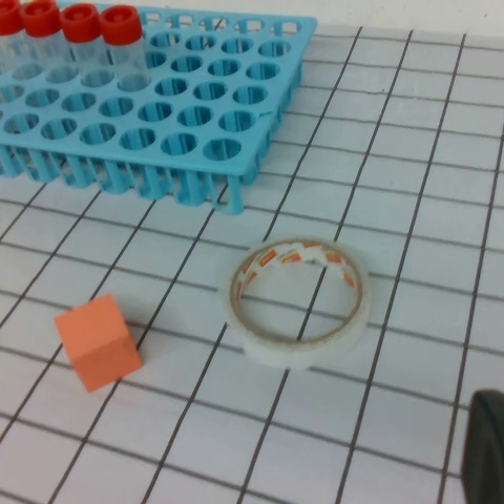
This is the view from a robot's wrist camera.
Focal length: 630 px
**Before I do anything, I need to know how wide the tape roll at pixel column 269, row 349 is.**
3.6 inches wide.

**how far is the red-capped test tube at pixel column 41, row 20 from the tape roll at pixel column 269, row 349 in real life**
~12.5 inches

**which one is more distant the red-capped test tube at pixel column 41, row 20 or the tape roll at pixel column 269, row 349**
It would be the red-capped test tube.

